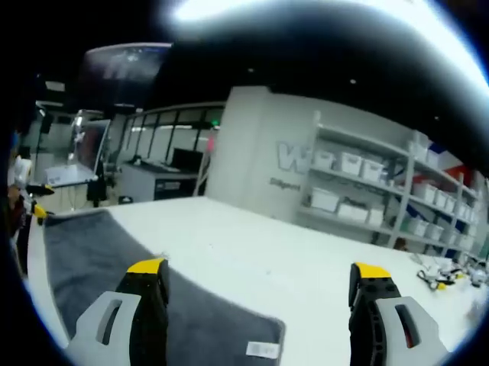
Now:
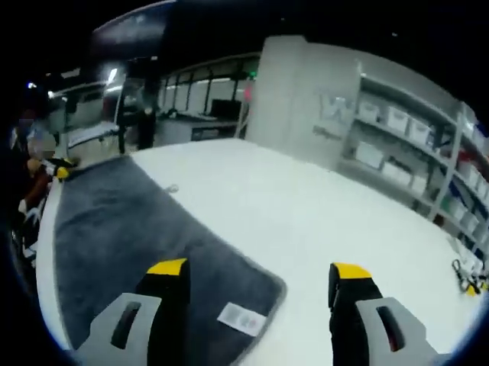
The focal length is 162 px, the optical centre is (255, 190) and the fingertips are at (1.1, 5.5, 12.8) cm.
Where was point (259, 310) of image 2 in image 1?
[272, 341]
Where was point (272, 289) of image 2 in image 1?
[275, 327]
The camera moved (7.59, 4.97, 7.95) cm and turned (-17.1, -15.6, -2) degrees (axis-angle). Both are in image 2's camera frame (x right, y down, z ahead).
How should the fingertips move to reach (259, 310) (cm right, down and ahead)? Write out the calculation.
In image 1: (272, 341)
Lens distortion: large, but it has little effect on this depth
With the camera's turn undone = (272, 341) rotated by (17.1, 15.6, 2) degrees = (307, 275)
Parallax in x = 307 - 259 = 48 px
Pixels from centre = 307 - 255 = 52 px
Depth = (focal length × move right - pixels from centre × move ahead) / parallax = (162 × 7.59 - 52 × 7.95) / 48 = (1229.58 - 413.4) / 48 = 816.18 / 48 = 17.0 cm
Right of the camera ≈ 0.6 cm
Down from the camera ≈ 15.7 cm
From the fingertips = (right, down, depth) - fingertips = (0.6, 15.7, 17.0) - (1.1, 5.5, 12.8) = (-0.5, 10.2, 4.2) cm
Between the fingers? no
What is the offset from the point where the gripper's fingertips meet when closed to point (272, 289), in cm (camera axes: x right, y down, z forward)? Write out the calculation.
In image 1: (275, 327)
Lens distortion: large, but it has little effect on this depth
With the camera's turn undone = (275, 327) rotated by (17.1, 15.6, 2) degrees = (311, 266)
Parallax in x = 311 - 272 = 39 px
Pixels from centre = 311 - 255 = 56 px
Depth = (focal length × move right - pixels from centre × move ahead) / parallax = (162 × 7.59 - 56 × 7.95) / 39 = (1229.58 - 445.2) / 39 = 784.38 / 39 = 20.1 cm
Right of the camera ≈ 2.4 cm
Down from the camera ≈ 14.2 cm
From the fingertips = (right, down, depth) - fingertips = (2.4, 14.2, 20.1) - (1.1, 5.5, 12.8) = (1.3, 8.7, 7.3) cm
Between the fingers? no
